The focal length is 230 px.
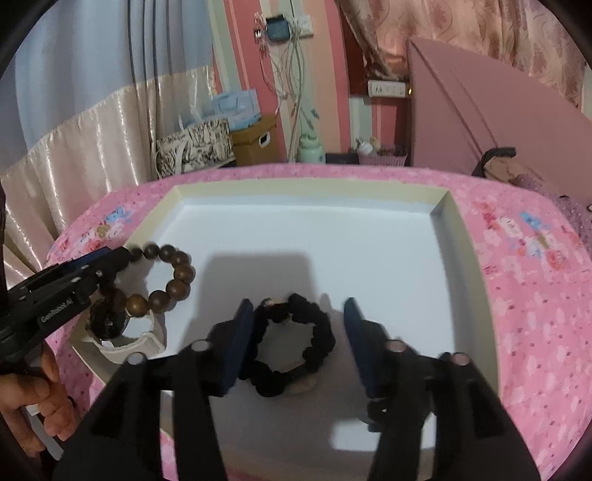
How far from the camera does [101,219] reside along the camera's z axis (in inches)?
12.38

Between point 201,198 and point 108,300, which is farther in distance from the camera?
point 201,198

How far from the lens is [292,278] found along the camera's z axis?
185 mm

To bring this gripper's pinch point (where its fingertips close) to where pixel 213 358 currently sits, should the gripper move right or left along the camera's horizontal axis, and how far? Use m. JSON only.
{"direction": "left", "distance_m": 0.031}

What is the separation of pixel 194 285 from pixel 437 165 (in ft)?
2.800

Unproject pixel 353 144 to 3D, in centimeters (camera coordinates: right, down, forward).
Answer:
(23.8, -41.3, 87.2)

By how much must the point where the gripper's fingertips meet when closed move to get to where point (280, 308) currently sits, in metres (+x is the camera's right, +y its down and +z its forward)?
(-0.012, 0.006, 0.015)

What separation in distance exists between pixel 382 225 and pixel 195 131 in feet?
1.912

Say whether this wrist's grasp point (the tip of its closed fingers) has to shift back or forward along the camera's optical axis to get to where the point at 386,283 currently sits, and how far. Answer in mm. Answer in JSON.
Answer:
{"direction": "forward", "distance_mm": 39}

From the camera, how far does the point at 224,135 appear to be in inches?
23.78

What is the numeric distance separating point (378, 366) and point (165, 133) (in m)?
0.806

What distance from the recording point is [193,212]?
0.274 metres

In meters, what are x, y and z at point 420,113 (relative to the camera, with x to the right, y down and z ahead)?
(0.419, -0.438, 0.602)

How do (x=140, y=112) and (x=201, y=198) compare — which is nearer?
(x=201, y=198)

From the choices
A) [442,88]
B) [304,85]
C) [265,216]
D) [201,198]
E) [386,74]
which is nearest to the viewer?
[265,216]

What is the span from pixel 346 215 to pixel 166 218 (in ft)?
0.713

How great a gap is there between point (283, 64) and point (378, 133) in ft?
1.543

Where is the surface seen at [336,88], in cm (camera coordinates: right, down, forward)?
(15.3, -59.2, 72.2)

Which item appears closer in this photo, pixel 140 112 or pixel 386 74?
pixel 140 112

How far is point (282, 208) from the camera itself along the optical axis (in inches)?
9.77

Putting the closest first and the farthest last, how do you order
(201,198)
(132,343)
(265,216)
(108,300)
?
1. (132,343)
2. (108,300)
3. (265,216)
4. (201,198)

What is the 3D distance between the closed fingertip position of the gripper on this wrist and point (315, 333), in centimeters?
2.1

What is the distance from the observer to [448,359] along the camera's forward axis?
6.4 cm

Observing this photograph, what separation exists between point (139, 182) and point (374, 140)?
33.12 inches

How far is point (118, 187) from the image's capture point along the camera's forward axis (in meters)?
0.467

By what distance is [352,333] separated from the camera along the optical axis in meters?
0.095

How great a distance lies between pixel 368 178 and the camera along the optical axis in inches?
10.22
